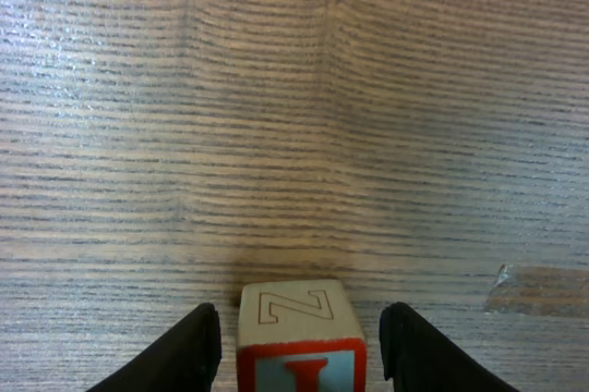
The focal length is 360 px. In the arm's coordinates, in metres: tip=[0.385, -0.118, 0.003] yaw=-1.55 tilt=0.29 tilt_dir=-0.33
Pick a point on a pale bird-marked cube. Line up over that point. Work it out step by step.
Pale bird-marked cube: pixel (301, 342)
Spot straight below the gripper: (303, 322)
Error right in the image ≈ -0.002 m
Error up in the image ≈ 0.002 m
Image right, in the arm's axes = (cos(yaw), sin(yaw)) = (cos(-1.55), sin(-1.55)) = (0.021, -1.000)
Image up, in the arm's axes = (-sin(yaw), cos(yaw)) = (1.000, 0.021)
Move = error right * image right + error up * image up = -0.002 * (0.021, -1.000) + 0.002 * (1.000, 0.021) = (0.002, 0.002) m
New position = tip + move = (0.385, -0.118) + (0.002, 0.002) = (0.387, -0.116) m
Length of the move = sqrt(0.002^2 + 0.002^2) = 0.003 m
Lined up before the move (within 0.02 m)? 0.003 < 0.02, so yes
